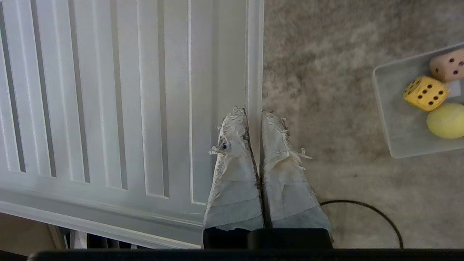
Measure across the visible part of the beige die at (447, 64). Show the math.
Actual size ≈ 5.0 cm
Edge pixels: (445, 54), (452, 81)
Apparent size = √((452 - 445)² + (81 - 54)²) = 28 px
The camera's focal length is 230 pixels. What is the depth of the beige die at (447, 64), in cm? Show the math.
Depth = focal length · actual size / apparent size = 230 · 5.0 / 28 = 41.1 cm
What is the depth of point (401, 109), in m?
0.488
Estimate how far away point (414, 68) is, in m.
0.466
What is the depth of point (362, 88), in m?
0.505
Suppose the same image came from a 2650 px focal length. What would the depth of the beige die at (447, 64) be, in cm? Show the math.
Depth = focal length · actual size / apparent size = 2650 · 5.0 / 28 = 473.2 cm
